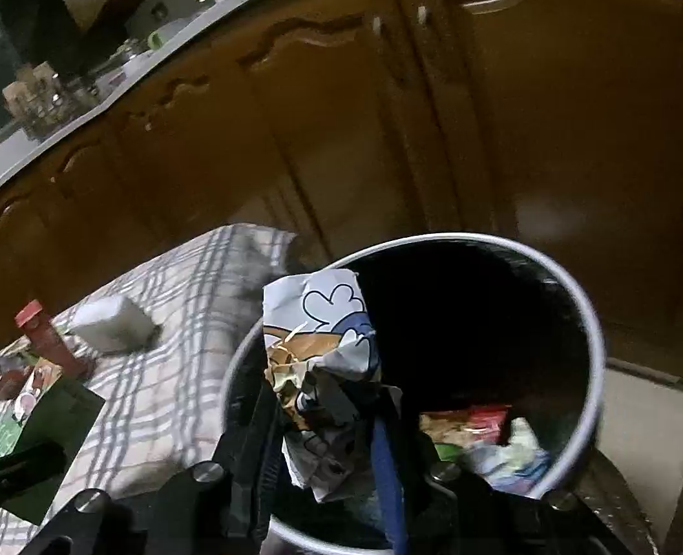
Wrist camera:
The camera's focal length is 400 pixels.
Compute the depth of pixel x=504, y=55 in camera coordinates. 410 mm
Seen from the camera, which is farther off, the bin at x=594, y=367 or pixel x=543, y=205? pixel x=543, y=205
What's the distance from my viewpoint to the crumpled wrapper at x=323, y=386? 108 mm
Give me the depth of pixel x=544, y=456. 219 mm
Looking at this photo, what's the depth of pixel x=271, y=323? 125 mm
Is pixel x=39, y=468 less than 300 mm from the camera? yes
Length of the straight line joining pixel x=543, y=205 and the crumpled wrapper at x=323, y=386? 529 mm
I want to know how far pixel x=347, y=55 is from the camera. 551 mm
